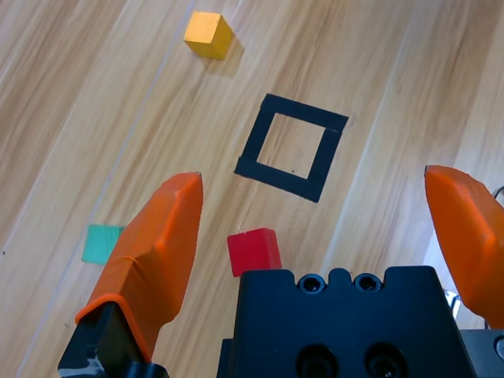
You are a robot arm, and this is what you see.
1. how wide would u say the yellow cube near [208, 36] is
0.053 meters.
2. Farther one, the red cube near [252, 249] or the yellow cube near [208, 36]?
The yellow cube.
